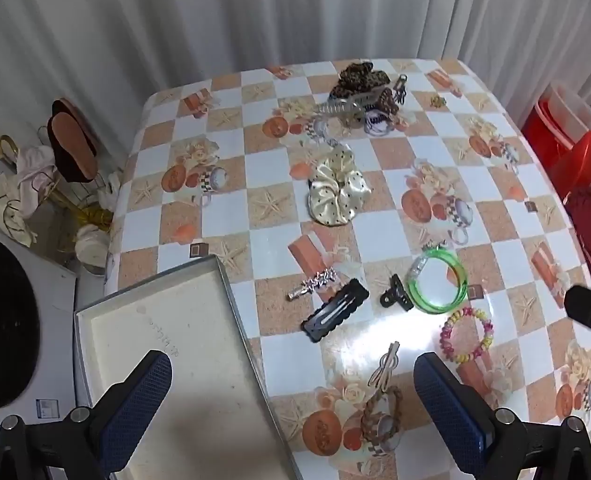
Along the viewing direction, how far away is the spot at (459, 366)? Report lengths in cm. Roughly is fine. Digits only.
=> 27
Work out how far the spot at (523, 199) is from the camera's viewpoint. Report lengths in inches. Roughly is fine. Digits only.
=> 14
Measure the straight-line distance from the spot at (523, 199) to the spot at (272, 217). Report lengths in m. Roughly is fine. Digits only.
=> 0.40
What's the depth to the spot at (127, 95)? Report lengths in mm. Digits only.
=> 667
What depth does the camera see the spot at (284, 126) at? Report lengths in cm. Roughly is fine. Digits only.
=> 44
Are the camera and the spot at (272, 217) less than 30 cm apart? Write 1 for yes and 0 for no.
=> 0
